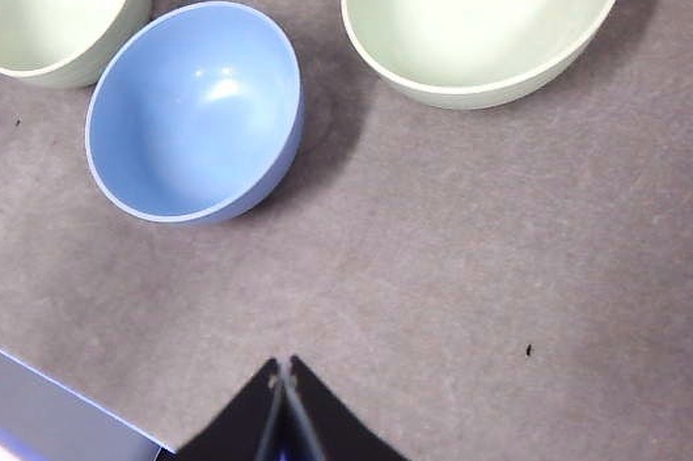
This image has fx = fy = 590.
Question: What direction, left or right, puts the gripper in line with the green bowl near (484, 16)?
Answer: Right.

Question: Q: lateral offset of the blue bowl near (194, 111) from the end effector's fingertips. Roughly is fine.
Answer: Left: 2 in.

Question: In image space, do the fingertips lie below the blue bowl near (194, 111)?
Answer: Yes.

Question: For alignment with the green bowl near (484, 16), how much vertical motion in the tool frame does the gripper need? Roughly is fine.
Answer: Up: 3 in.

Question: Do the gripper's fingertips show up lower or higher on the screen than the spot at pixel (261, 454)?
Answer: Higher.

